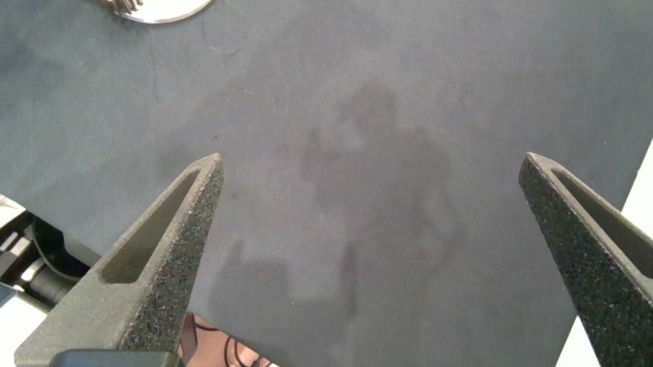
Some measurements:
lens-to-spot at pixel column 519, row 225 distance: 402 mm
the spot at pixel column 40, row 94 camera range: 352 mm
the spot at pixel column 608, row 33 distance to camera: 456 mm
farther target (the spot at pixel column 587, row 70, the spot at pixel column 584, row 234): The spot at pixel column 587, row 70
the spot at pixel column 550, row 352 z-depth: 387 mm
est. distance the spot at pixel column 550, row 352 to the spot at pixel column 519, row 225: 133 mm
